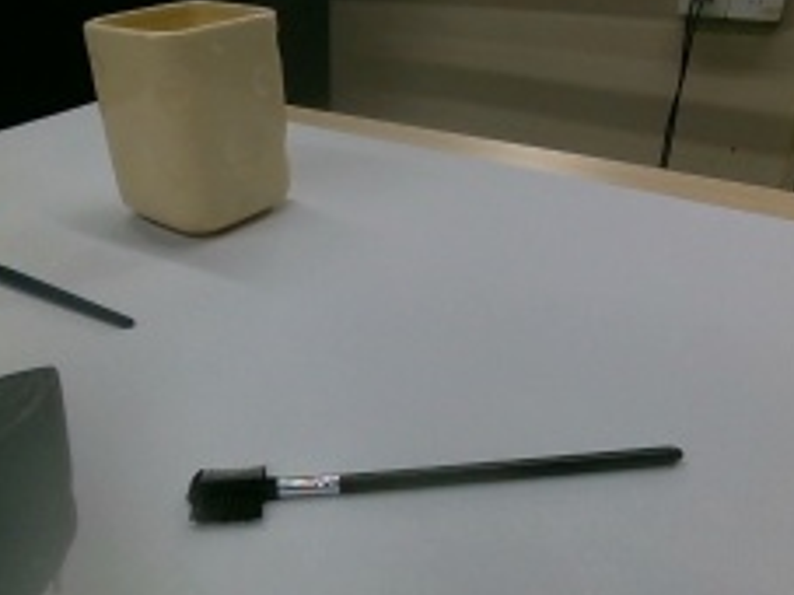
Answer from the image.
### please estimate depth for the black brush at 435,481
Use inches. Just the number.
9.8

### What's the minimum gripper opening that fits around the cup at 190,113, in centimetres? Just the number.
10.0

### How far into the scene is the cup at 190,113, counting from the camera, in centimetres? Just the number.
38.4

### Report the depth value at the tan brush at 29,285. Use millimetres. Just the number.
378

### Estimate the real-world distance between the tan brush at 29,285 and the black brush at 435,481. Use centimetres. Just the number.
24.2

